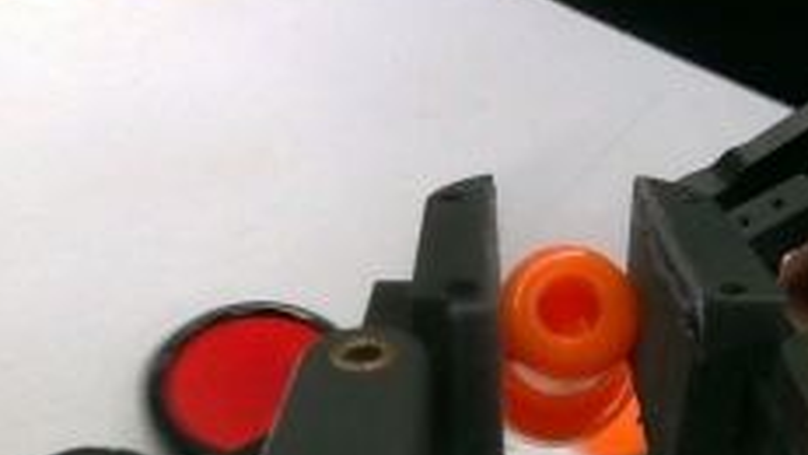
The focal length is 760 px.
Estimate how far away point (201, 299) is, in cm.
27.1
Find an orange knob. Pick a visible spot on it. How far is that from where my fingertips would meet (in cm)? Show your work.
Where the fingertips would meet: at (544, 282), depth: about 10.8 cm
Orange knob: at (568, 306), depth: about 10.6 cm
Forward = object depth - fingertip depth = 10.6 - 10.8 = -0.2 cm
Right of the fingertips: about 0.3 cm
Down from the fingertips: about 0.3 cm
Distance = sqrt(forward^2 + right^2 + down^2) = sqrt((-0.2)^2 + 0.3^2 + 0.3^2) = 0.5 cm
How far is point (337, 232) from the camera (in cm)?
31.2
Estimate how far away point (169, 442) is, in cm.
21.6
